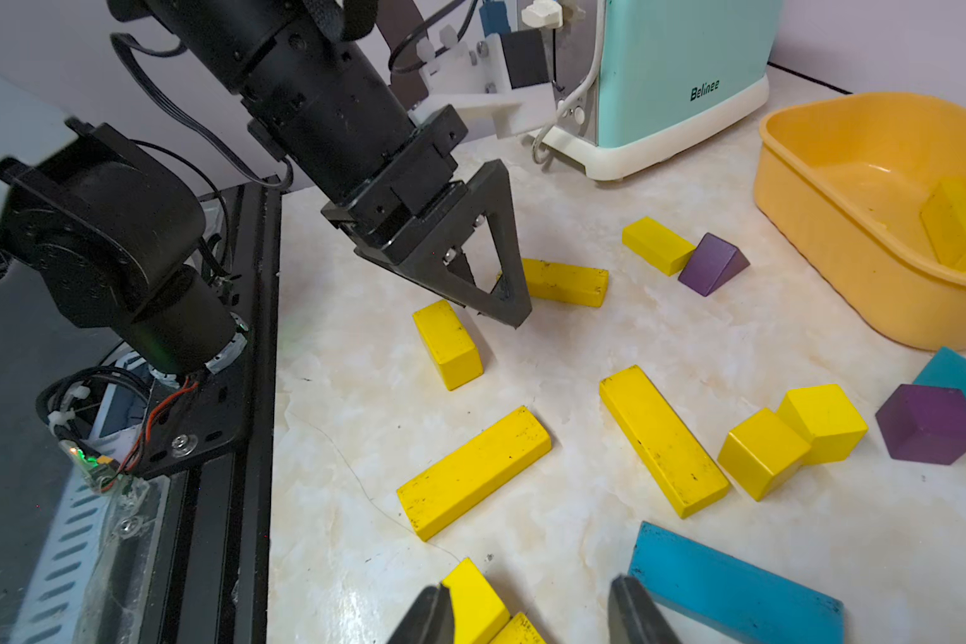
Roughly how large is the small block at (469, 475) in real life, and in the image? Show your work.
Actual size ≈ 9.0 cm
Edge pixels: (408, 517), (542, 427)
Size in the image = √((542 − 408)² + (517 − 427)²) = 161 px
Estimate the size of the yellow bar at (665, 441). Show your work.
Actual size ≈ 9.1 cm
Edge pixels: (619, 372), (708, 504)
Size in the image = √((708 − 619)² + (504 − 372)²) = 159 px
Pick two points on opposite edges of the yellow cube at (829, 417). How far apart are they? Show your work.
Actual size ≈ 3.4 cm
Edge pixels: (799, 435), (852, 405)
Size in the image = √((852 − 799)² + (435 − 405)²) = 61 px
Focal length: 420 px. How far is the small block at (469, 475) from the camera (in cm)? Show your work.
Distance = focal length × actual size ÷ size in the image = 420 × 9.0 ÷ 161 = 23.5 cm
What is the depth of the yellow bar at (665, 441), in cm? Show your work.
Distance = focal length × actual size ÷ size in the image = 420 × 9.1 ÷ 159 = 24.0 cm
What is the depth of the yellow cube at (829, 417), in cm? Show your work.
Distance = focal length × actual size ÷ size in the image = 420 × 3.4 ÷ 61 = 23.4 cm
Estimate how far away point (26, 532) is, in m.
0.26
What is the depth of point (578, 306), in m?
0.35
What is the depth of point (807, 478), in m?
0.24
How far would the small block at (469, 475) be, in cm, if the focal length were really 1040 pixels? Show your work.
Distance = focal length × actual size ÷ size in the image = 1040 × 9.0 ÷ 161 = 58.1 cm
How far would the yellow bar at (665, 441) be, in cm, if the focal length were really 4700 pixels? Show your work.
Distance = focal length × actual size ÷ size in the image = 4700 × 9.1 ÷ 159 = 269.0 cm
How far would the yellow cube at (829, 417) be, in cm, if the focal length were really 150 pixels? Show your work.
Distance = focal length × actual size ÷ size in the image = 150 × 3.4 ÷ 61 = 8.4 cm
